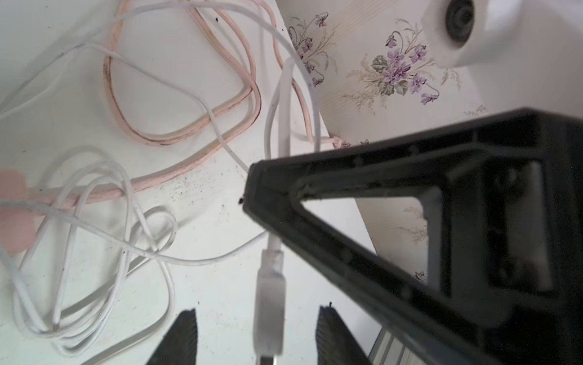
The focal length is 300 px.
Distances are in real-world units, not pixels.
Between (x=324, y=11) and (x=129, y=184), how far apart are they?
0.428 m

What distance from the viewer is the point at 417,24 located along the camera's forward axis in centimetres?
44.5

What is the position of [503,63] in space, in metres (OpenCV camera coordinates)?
(0.078, -0.042, 0.119)

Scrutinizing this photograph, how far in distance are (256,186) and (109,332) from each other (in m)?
0.183

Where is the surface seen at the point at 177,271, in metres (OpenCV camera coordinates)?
(-0.095, 0.067, 0.246)

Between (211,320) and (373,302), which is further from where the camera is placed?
(211,320)

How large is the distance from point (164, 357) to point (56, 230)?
167 millimetres

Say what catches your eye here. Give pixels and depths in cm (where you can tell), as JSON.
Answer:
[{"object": "USB plug", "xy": [270, 316]}, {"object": "pink strip", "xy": [11, 225], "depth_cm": 15.0}]

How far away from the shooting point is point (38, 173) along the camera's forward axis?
183mm

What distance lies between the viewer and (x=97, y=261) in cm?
20.2

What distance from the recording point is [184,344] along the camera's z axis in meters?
0.080

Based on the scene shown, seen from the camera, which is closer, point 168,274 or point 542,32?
point 542,32

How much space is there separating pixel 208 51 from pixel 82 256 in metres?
0.229

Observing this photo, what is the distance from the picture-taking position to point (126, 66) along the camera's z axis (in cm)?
24.3

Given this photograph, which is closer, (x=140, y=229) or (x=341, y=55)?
(x=140, y=229)

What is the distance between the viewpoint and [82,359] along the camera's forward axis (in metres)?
0.187

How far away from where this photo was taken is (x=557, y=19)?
0.100m

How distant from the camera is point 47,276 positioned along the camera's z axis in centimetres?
18.0
